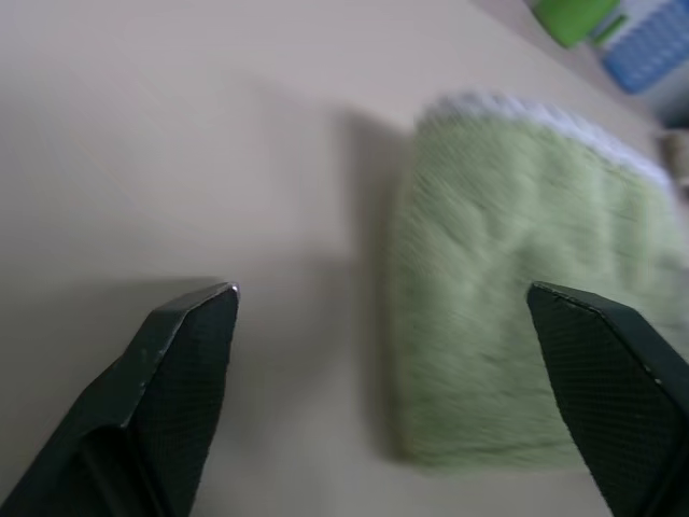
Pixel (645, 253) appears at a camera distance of 15.8 centimetres.
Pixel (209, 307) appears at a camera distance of 8.5 centimetres.
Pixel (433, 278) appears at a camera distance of 12.2 centimetres.
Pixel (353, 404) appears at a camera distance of 10.5 centimetres.
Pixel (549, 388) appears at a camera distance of 11.8 centimetres.
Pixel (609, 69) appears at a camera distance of 60.6 centimetres.
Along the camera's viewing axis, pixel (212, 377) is 8.4 centimetres out.
